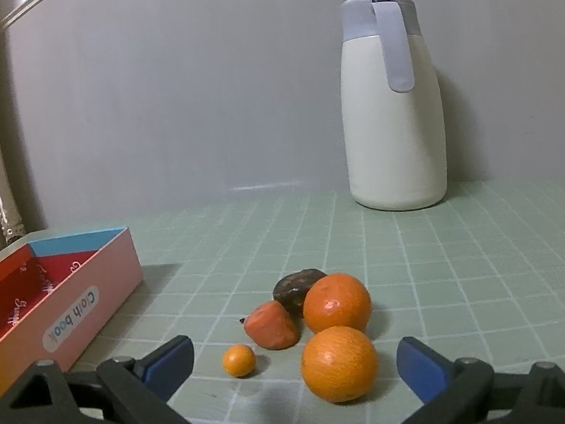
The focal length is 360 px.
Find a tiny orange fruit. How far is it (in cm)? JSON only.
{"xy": [239, 361], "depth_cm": 20.0}
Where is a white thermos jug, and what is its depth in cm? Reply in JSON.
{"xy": [391, 108], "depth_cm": 36.3}
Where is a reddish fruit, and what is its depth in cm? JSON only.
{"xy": [271, 325], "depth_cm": 22.3}
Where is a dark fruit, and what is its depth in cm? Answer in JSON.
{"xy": [294, 289], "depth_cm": 24.3}
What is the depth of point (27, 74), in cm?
55.1
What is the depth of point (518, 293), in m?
0.232
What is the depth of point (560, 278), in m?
0.235
